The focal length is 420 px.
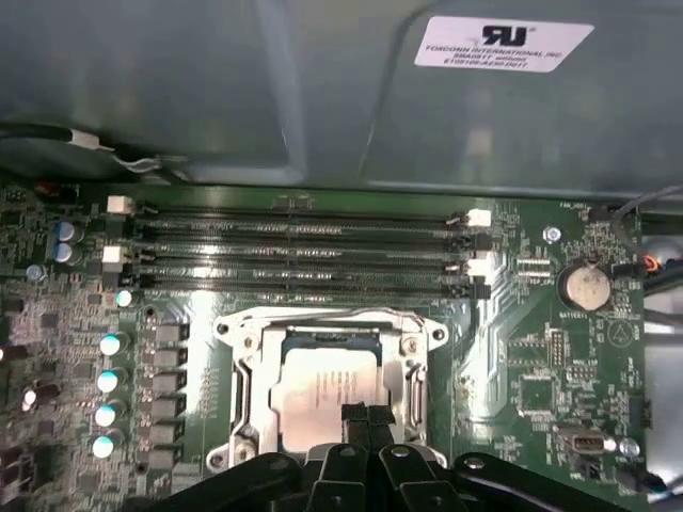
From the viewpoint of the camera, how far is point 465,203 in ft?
0.635

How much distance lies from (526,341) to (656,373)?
0.077 m

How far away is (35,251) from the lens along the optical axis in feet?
0.608

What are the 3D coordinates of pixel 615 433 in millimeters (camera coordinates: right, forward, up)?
(125, 190, -79)

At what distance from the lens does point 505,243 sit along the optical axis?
0.195m

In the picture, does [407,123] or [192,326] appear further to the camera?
[192,326]

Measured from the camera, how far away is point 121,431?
0.181m

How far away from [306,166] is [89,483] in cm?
16.3

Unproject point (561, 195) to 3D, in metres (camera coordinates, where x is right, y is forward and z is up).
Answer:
(0.102, 0.195, 0.030)

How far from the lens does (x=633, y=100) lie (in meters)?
0.103

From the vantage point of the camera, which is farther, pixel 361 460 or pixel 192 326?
pixel 192 326

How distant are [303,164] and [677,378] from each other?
0.210 meters

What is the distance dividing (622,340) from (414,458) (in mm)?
139

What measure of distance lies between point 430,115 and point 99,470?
0.636 ft

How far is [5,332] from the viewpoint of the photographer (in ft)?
0.597

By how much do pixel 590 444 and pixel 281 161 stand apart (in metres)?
0.175

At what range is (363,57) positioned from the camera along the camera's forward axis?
0.292ft

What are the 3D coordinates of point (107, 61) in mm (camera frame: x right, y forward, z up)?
(-55, 99, 47)

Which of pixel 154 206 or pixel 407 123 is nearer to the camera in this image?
pixel 407 123

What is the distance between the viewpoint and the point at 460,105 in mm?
109

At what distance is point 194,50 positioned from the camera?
0.303ft
